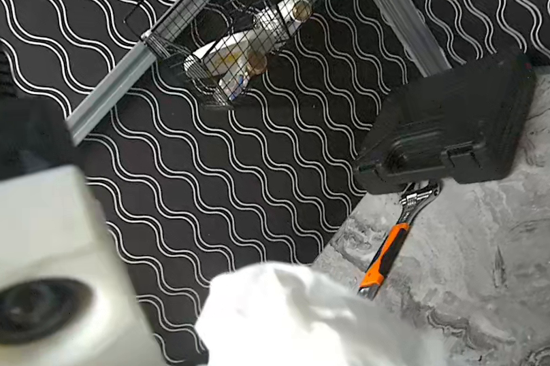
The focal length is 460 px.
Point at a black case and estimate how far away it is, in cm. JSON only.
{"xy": [446, 130], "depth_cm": 62.7}
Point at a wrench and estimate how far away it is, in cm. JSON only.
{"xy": [419, 192], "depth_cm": 66.6}
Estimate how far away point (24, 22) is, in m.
0.574
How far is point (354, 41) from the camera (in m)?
0.815
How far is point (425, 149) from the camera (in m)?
0.634
